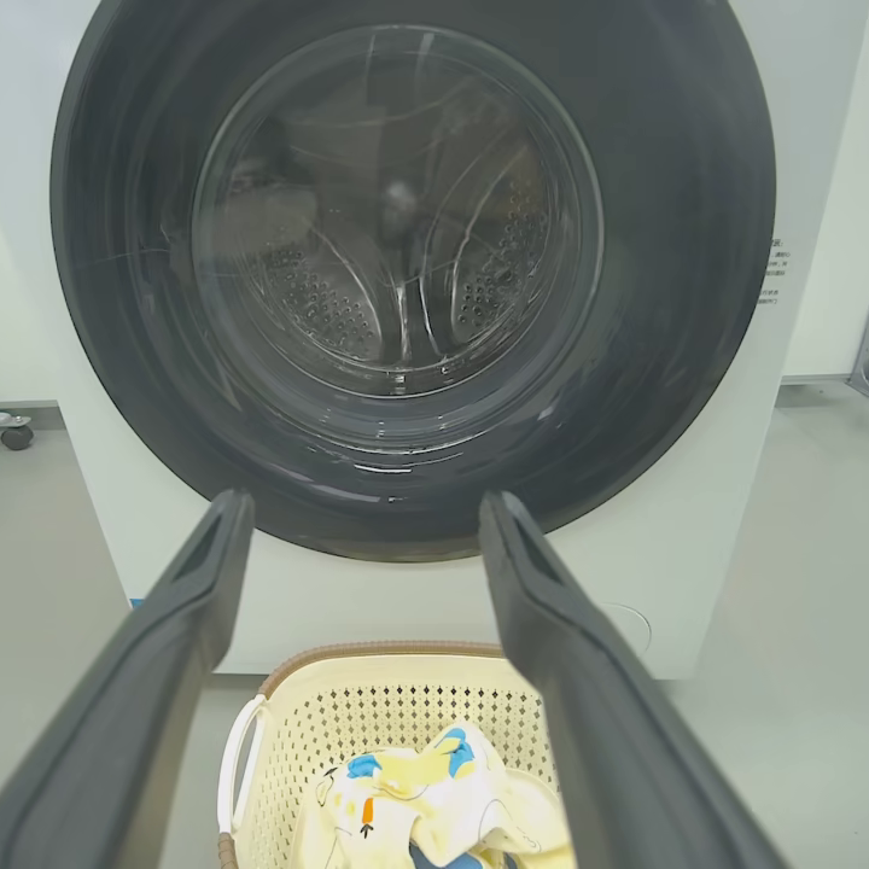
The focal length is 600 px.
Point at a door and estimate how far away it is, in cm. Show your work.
Position in the image: (678, 240)
Endpoints: (62, 281), (762, 281)
Size in pixels = 762 - 62 = 700 px
Physical size ≈ 46.7 cm
Depth = focal length × physical size / size in pixels = 600 × 46.7 / 700 = 40.0 cm
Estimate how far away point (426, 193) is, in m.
0.43
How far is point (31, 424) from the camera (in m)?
1.31
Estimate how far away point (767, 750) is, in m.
0.55
